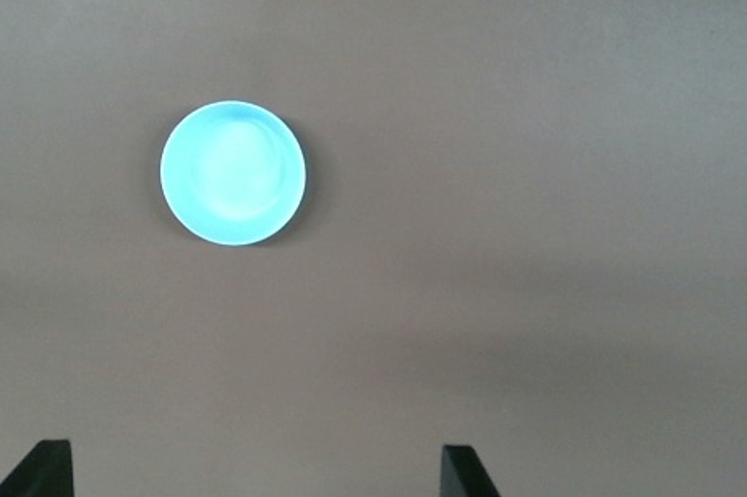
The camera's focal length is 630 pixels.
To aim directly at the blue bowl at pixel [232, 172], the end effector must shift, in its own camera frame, up.
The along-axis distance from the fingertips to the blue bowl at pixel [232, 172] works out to 402 mm.
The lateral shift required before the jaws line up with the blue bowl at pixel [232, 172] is 48 mm to the left.
